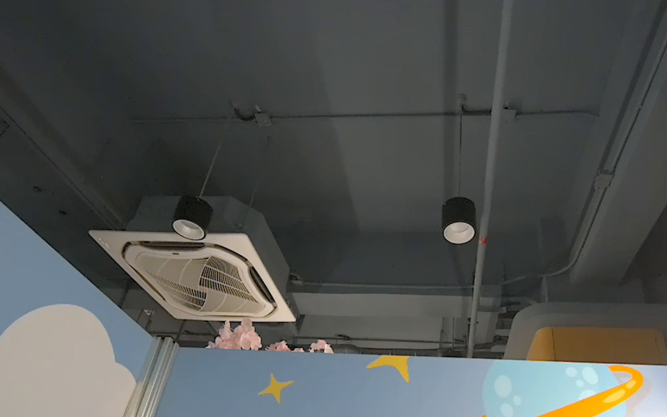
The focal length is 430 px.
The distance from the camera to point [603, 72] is 2.11 m.
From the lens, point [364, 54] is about 2.37 m away.
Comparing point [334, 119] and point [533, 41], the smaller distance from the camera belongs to point [533, 41].
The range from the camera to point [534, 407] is 0.61 m.
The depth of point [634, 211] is 2.10 m.
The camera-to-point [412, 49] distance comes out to 2.29 m.
